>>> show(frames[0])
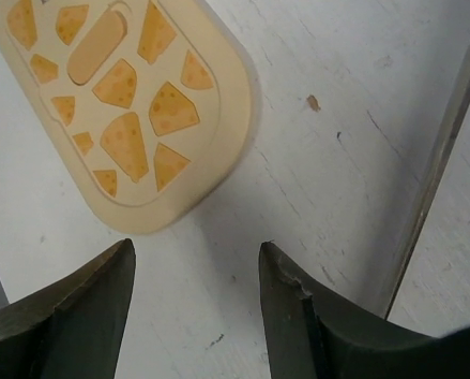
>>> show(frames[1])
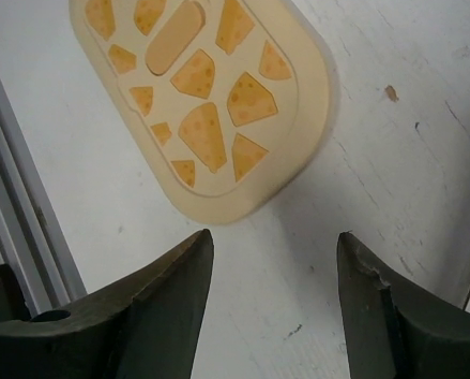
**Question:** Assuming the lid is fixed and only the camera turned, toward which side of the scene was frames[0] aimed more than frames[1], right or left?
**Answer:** right

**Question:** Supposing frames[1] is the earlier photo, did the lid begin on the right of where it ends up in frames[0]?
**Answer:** yes

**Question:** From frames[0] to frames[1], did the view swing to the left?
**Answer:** yes

